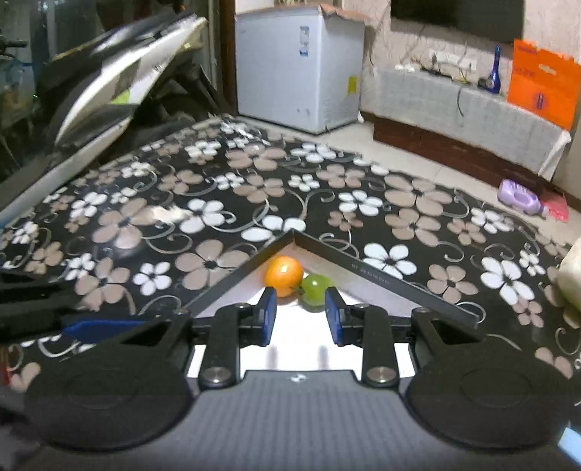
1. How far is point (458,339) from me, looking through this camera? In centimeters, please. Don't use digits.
Seven centimetres.
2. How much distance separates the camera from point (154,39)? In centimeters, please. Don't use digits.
Seventy-nine centimetres.
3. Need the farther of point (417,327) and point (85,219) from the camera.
Point (85,219).
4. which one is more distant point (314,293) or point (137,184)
Point (137,184).
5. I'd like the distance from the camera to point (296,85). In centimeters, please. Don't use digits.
One hundred sixty-six centimetres.
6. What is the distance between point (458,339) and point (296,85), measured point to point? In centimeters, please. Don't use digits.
One hundred eighty-eight centimetres.
